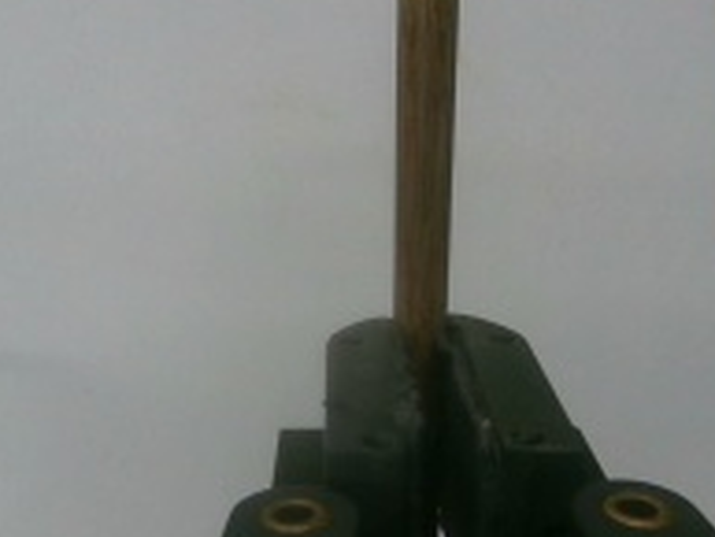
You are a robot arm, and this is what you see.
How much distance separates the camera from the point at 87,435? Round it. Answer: Around 23 cm.
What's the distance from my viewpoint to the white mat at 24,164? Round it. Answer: Around 29 cm.
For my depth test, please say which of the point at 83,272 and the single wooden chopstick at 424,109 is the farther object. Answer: The point at 83,272.
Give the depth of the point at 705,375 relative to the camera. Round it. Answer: Around 23 cm.
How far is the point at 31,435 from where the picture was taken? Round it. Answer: Around 23 cm.
